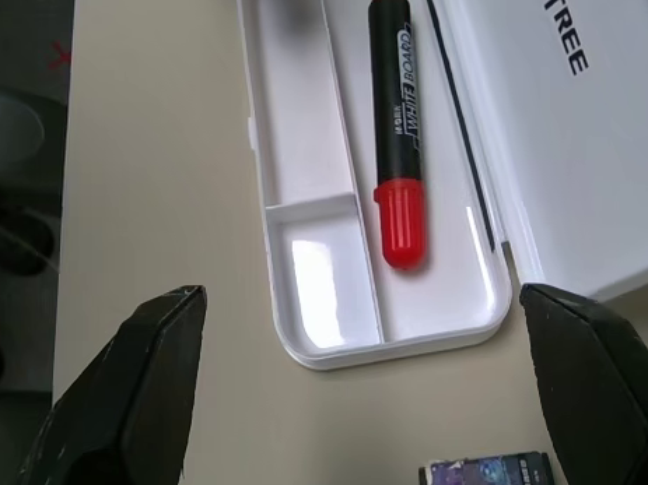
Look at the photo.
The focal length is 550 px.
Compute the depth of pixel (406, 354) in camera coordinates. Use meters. 0.194 meters.
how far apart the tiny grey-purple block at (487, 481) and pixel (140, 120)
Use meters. 0.204 meters.
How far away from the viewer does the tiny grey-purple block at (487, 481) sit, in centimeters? 17.3 centimeters.
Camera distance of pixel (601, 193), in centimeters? 15.5 centimeters.
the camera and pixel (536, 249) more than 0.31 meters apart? No.
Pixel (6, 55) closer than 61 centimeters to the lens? No.
